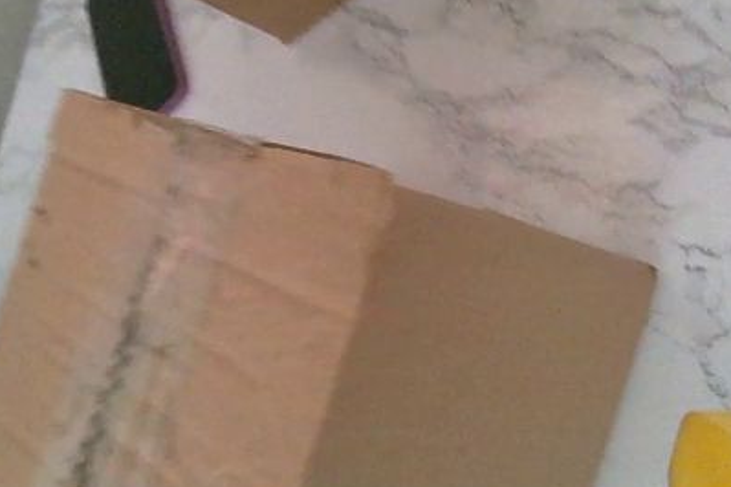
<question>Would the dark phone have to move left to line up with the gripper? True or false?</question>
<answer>False</answer>
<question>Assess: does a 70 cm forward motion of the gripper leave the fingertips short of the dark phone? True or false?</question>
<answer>False</answer>
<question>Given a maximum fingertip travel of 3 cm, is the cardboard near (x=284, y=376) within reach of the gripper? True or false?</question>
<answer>False</answer>
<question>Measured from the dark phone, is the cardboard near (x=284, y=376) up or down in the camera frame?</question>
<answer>down</answer>
